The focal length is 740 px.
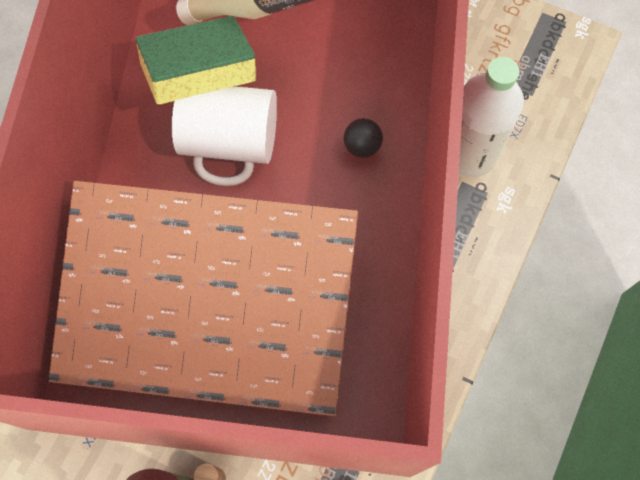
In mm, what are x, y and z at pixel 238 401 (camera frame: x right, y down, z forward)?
(-80, 158, 727)

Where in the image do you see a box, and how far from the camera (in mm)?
[204,297], 733 mm

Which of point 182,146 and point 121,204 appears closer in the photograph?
point 121,204

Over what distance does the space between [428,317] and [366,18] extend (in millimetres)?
461

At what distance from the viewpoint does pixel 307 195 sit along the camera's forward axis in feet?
2.827

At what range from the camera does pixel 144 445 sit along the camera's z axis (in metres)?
0.769

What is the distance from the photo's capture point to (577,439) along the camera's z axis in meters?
1.441

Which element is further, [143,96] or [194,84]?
[143,96]

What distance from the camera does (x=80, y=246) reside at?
742mm

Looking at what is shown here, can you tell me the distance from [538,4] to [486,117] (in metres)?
0.292

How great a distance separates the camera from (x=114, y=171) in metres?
0.875

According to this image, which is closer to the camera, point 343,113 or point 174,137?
point 174,137

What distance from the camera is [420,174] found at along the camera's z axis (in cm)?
86.9

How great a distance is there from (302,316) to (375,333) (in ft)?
0.366

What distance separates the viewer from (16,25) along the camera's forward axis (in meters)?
1.881

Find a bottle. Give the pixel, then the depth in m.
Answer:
[488,116], 0.751 m

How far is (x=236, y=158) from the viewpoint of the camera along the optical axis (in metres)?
0.818

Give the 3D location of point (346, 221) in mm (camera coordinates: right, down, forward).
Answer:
(26, -18, 730)

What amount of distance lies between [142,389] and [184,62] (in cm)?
33.5
